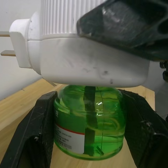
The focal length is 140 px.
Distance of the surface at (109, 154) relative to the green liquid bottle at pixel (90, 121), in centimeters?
2.2 centimeters
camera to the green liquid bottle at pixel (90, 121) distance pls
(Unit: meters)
0.067 meters
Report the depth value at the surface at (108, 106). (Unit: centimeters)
7.0 centimeters
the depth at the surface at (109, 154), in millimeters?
73 millimeters
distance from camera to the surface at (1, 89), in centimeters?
24.9 centimeters
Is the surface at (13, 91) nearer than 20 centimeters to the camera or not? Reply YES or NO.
NO
